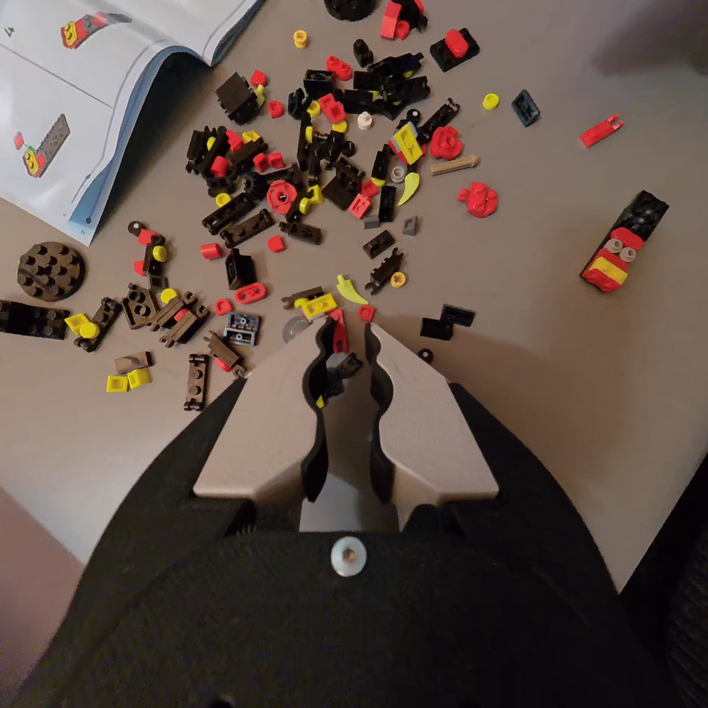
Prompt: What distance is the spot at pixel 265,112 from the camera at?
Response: 0.170 m

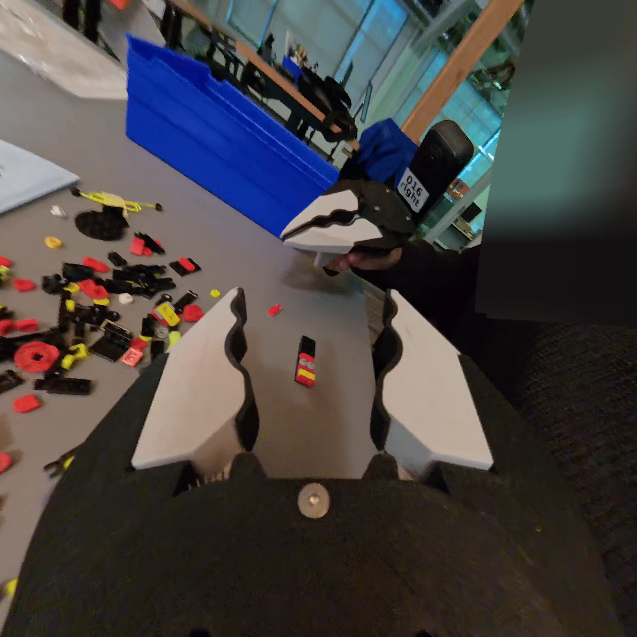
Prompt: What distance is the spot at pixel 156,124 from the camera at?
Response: 0.335 m

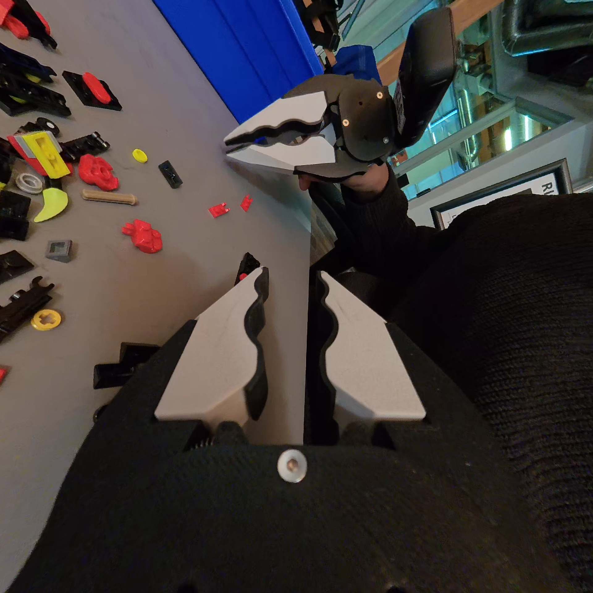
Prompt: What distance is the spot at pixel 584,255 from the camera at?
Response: 0.202 m

